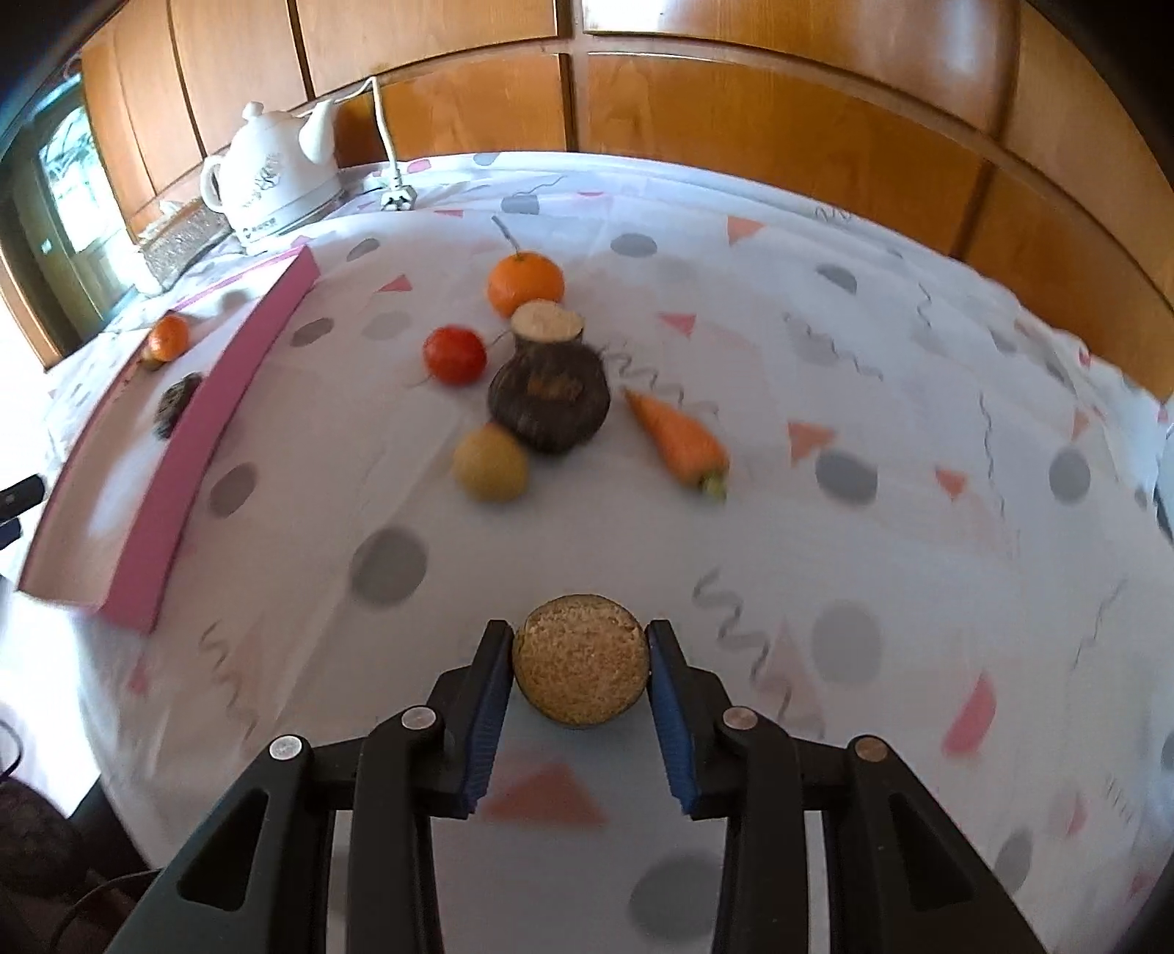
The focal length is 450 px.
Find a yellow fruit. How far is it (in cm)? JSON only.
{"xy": [491, 465], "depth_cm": 15.2}
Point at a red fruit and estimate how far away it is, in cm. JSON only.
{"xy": [454, 352], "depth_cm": 18.5}
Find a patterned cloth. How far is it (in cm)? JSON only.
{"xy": [931, 561], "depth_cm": 14.2}
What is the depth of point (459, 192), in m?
0.350
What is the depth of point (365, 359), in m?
0.212
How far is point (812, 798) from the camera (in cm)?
6.0
